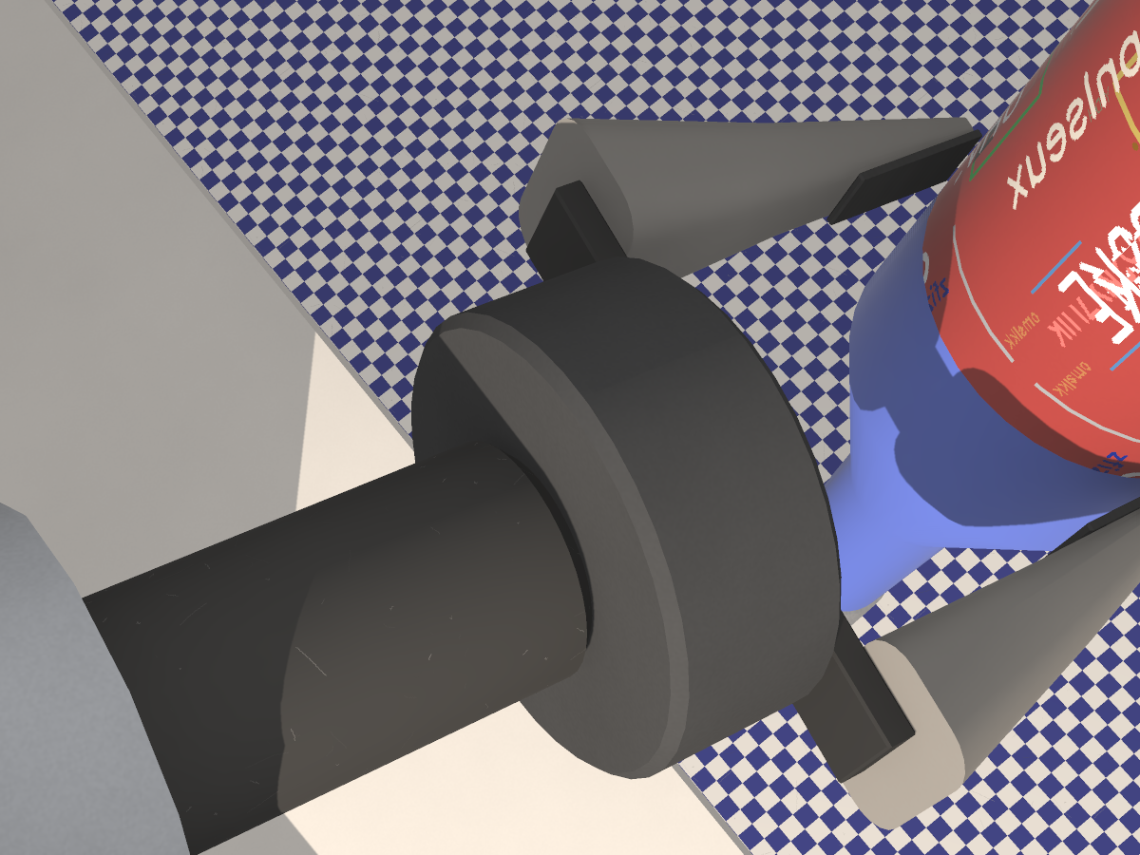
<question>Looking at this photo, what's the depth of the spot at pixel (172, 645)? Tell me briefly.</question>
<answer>About 11.1 in.</answer>
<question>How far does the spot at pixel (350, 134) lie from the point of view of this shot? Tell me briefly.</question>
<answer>Roughly 60.7 in from the viewpoint.</answer>
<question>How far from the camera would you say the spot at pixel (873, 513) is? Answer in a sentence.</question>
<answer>The spot at pixel (873, 513) sits about 17.5 in away.</answer>
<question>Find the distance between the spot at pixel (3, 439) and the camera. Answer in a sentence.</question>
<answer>I'd say 24.9 in.</answer>
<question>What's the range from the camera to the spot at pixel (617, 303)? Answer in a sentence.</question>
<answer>The camera is 12.3 in from the spot at pixel (617, 303).</answer>
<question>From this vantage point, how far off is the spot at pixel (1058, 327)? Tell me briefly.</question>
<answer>13.5 in, roughly.</answer>
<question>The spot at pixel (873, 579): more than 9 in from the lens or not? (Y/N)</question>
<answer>Y.</answer>
